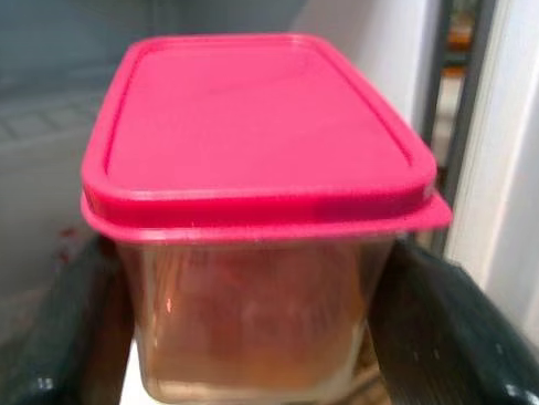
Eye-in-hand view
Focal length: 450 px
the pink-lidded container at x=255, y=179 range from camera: 7 centimetres
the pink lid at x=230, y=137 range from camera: 9 centimetres
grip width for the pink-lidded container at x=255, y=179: 6 centimetres
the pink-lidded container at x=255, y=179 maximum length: 11 centimetres
